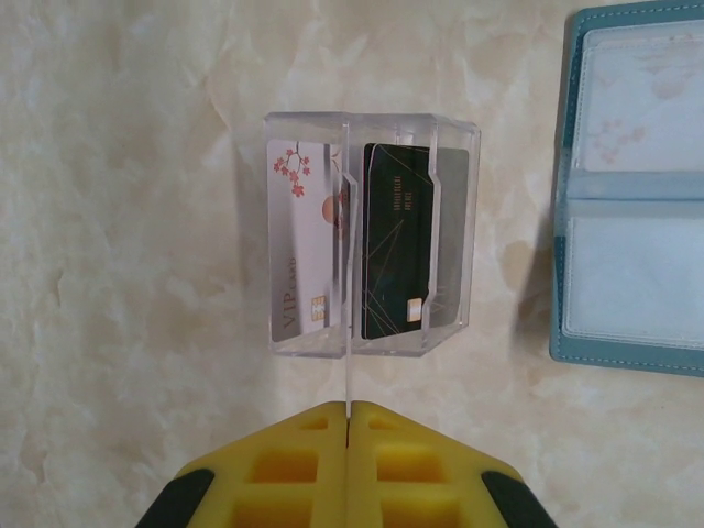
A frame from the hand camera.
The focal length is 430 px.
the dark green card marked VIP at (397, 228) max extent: 8cm.
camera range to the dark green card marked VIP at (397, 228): 19cm.
